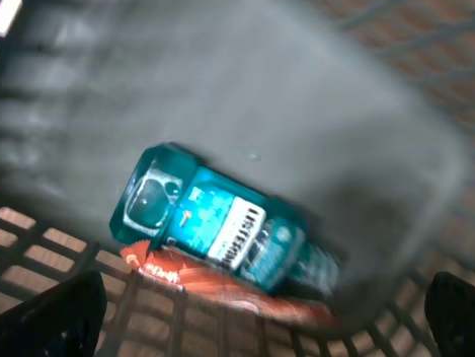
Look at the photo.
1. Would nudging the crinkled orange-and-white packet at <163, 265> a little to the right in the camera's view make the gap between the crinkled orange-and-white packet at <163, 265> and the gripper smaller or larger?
Smaller
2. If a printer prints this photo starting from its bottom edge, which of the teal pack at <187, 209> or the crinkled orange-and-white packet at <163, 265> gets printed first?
The crinkled orange-and-white packet
